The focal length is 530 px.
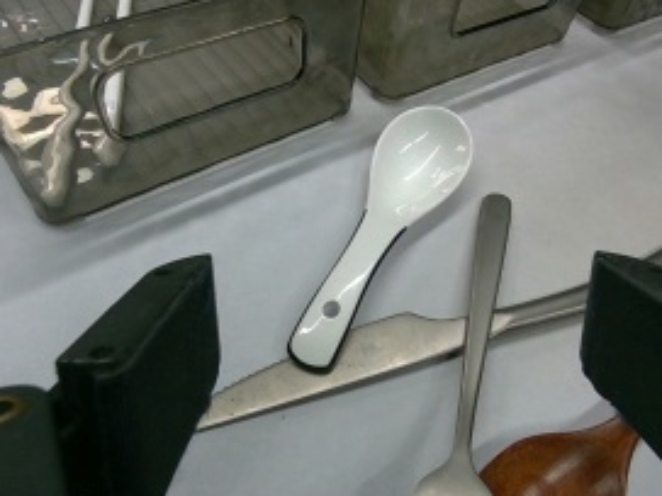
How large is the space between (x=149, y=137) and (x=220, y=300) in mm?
67

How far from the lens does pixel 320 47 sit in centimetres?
21.9

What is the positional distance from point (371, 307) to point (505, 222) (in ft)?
0.246

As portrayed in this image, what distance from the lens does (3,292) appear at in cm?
19.2

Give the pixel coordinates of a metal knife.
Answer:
[380, 351]

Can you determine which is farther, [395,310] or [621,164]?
[621,164]

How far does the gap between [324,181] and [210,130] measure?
54 mm

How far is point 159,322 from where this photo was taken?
2.94 inches

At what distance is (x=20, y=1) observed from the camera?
0.300 meters

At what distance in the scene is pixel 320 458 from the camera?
16.4 cm

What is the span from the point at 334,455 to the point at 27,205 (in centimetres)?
15.7

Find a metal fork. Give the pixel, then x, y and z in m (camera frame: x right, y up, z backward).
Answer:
(475, 322), at (0.053, -0.027, -0.191)

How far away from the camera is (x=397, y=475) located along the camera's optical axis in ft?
0.534

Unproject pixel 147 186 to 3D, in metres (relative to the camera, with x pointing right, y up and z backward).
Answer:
(-0.074, 0.025, -0.218)

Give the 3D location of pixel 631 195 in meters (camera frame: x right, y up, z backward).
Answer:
(0.146, 0.025, -0.247)

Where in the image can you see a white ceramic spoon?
(393, 212)

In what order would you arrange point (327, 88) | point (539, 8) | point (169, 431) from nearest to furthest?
point (169, 431) < point (327, 88) < point (539, 8)

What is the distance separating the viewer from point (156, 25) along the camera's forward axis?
17.2cm

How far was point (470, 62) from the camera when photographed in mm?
284

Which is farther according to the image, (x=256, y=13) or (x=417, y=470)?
(x=256, y=13)

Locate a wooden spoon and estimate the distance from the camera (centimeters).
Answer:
(563, 472), 15.1 centimeters
